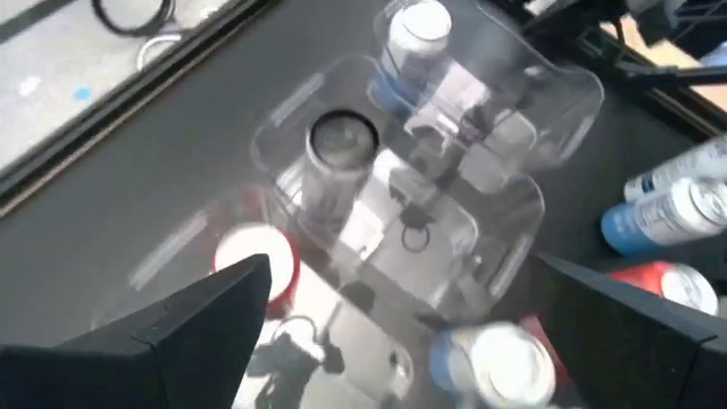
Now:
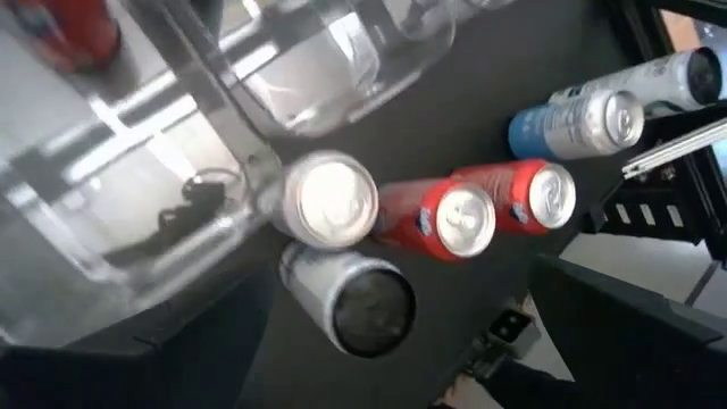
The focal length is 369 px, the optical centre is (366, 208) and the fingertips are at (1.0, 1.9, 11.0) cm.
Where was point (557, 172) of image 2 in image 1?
[681, 271]
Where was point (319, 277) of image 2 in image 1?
out of view
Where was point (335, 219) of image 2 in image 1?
[523, 384]
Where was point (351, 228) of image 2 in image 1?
[537, 384]
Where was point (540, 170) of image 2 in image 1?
[665, 275]
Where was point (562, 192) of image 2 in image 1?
[698, 288]
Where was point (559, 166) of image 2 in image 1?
[682, 265]
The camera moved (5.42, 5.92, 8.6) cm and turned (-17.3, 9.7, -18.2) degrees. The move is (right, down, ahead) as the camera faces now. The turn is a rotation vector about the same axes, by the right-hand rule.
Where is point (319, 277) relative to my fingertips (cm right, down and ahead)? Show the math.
In image 1: out of view, so can't triangulate
Depth by eye ≈ 23.6 cm
Right of the camera = (x − centre x) × depth / focal length = (319 − 366) × 23.6 / 369 = -3.0 cm
Down from the camera = (y − centre y) × depth / focal length = (277 − 208) × 23.6 / 369 = 4.4 cm
Offset = (right, down, depth) − fingertips = (-3.0, 4.4, 23.6) − (1.0, 1.9, 11.0) = (-4.0, 2.5, 12.6) cm
Between the fingers? no
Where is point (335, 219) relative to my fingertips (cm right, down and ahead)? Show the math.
In image 1: (523, 384)
Lens distortion: small
With the camera's turn undone = (523, 384) rotated by (17.3, -9.7, 18.2) degrees = (406, 283)
Shift in x = 406 − 335 = 71 px
Pixels from centre = 406 − 366 = 40 px
Depth = (focal length × move right − pixels from centre × move ahead) / shift = (369 × 5.42 − 40 × 8.6) / 71 = (1999.98 − 344) / 71 = 1655.98 / 71 = 23.3 cm
Right of the camera = (x − centre x) × depth / focal length = (335 − 366) × 23.3 / 369 = -2.0 cm
Down from the camera = (y − centre y) × depth / focal length = (219 − 208) × 23.3 / 369 = 0.7 cm
Offset = (right, down, depth) − fingertips = (-2.0, 0.7, 23.3) − (1.0, 1.9, 11.0) = (-3.0, -1.2, 12.3) cm
Between the fingers? no
